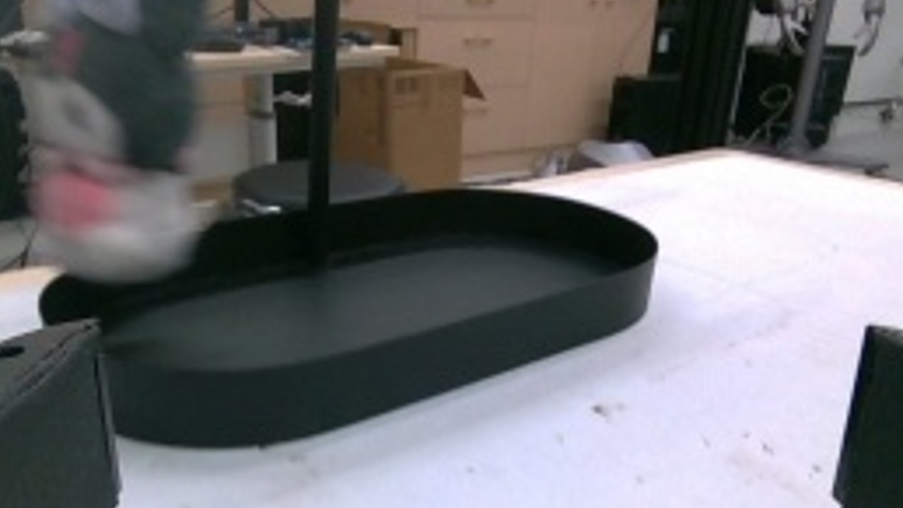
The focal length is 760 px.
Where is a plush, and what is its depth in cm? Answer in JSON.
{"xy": [106, 85], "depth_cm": 29.1}
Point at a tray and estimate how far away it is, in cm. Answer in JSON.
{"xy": [281, 341], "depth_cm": 33.6}
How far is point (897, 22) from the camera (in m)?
4.21
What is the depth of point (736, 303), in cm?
39.1
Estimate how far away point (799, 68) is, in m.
3.69
